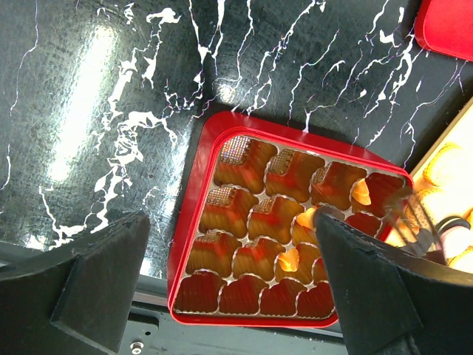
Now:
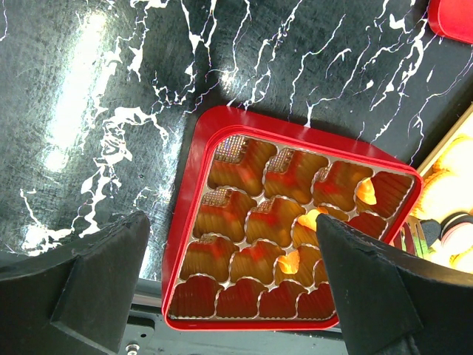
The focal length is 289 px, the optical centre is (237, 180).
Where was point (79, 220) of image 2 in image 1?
[91, 217]
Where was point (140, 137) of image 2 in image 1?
[151, 140]
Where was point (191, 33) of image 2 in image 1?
[199, 45]
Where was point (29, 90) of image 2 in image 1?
[53, 95]
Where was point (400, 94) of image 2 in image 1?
[392, 102]
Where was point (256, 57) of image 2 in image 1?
[258, 67]
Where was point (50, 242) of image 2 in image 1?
[63, 238]
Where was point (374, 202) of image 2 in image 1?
[369, 202]
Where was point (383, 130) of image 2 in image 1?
[376, 136]
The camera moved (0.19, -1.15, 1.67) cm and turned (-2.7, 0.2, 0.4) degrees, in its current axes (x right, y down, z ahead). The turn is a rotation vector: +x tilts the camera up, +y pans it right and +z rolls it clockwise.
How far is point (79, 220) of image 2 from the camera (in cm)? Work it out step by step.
Same point in image 1: (91, 217)
Lens distortion: small
With the camera's turn undone = (91, 217) rotated by (2.7, -0.2, -0.4) degrees = (91, 204)
Parallax in y = 204 − 220 = -16 px
Pixels from centre = 204 − 180 = 24 px
Depth = (focal length × move down − pixels from centre × move ahead) ÷ parallax = (289 × (-1.15) − 24 × 1.67) ÷ (-16) = (-332.35 − 40.08) ÷ (-16) = -372.43 ÷ (-16) = 23.3 cm
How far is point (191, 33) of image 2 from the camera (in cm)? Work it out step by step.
Same point in image 1: (199, 45)
Lens distortion: small
With the camera's turn undone = (199, 45) rotated by (2.7, -0.2, -0.4) degrees = (196, 28)
Parallax in x = 196 − 191 = 5 px, too small to triangulate
Depth ≈ 19.6 cm
